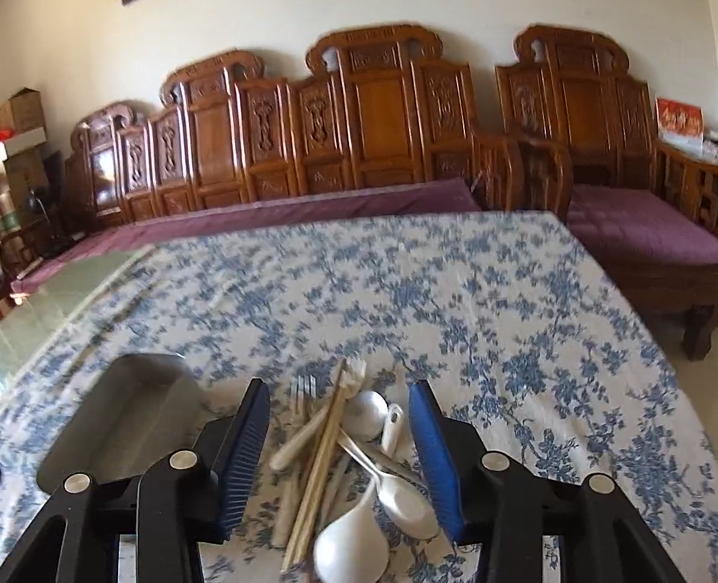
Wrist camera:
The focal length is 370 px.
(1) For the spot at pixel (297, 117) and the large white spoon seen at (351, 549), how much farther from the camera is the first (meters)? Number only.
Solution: 1.111
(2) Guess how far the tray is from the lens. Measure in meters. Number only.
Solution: 0.348
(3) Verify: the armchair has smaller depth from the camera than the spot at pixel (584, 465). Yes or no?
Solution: No
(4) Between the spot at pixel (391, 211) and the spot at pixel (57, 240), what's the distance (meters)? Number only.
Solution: 1.725
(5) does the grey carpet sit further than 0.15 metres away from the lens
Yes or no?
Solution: No grey carpet in view
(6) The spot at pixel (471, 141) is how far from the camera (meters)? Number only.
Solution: 1.246
